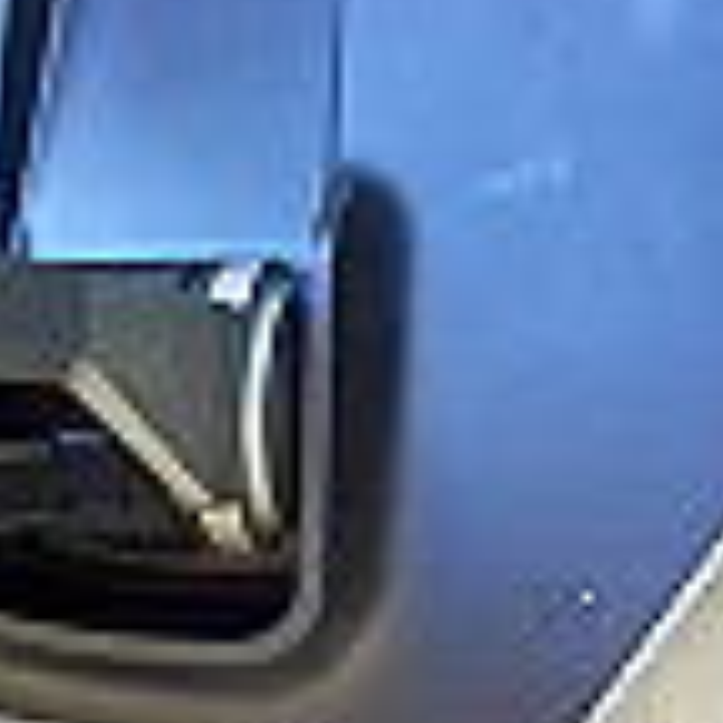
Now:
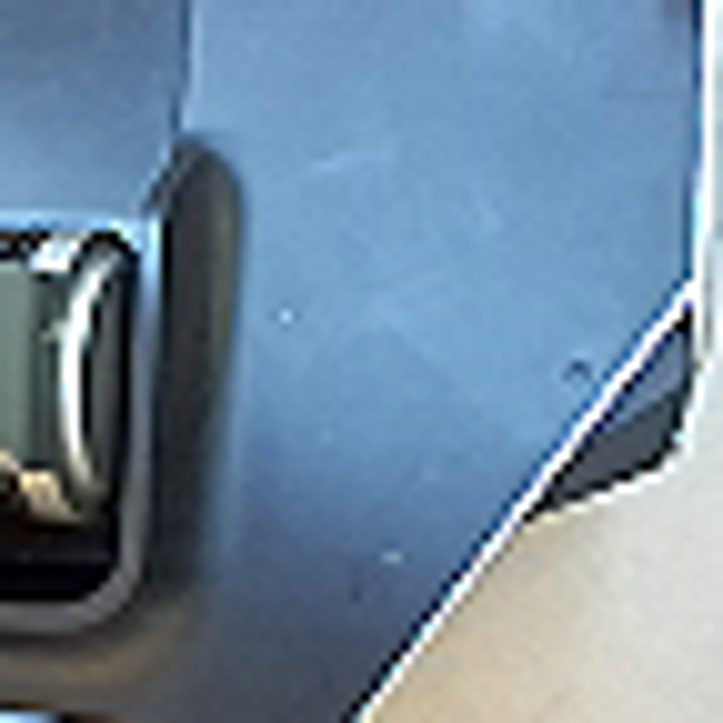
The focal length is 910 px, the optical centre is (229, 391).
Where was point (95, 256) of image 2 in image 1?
[269, 286]
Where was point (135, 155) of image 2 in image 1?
[294, 181]
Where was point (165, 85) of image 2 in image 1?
[318, 109]
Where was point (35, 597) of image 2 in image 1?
[219, 628]
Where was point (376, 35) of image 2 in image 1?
[542, 46]
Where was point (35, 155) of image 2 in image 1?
[187, 185]
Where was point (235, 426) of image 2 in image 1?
[418, 449]
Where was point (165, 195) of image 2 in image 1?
[331, 221]
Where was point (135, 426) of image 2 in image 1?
[314, 453]
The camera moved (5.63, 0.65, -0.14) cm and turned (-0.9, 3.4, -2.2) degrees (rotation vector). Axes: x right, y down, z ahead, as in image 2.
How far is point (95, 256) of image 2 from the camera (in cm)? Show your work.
Match in image 1: (269, 286)
Lens distortion: small
Without the rotation = (269, 286) rotated by (0.9, -3.4, 2.2) degrees = (219, 272)
Disparity in x = 219 - 95 = 124 px
Pixels from centre = 219 - 229 = -10 px
Depth = (focal length * move right - pixels from centre * move ahead) / disparity = (910 * 5.63 - (-10) * (-0.14)) / 124 = (5123.3 - 1.4) / 124 = 5121.9 / 124 = 41.3 cm
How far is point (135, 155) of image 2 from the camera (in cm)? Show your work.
Match in image 1: (294, 181)
Lens distortion: small
Without the rotation = (294, 181) rotated by (0.9, -3.4, 2.2) degrees = (248, 168)
Disparity in x = 248 - 135 = 113 px
Pixels from centre = 248 - 229 = 19 px
Depth = (focal length * move right - pixels from centre * move ahead) / disparity = (910 * 5.63 - 19 * (-0.14)) / 113 = (5123.3 - (-2.66)) / 113 = 5125.96 / 113 = 45.4 cm
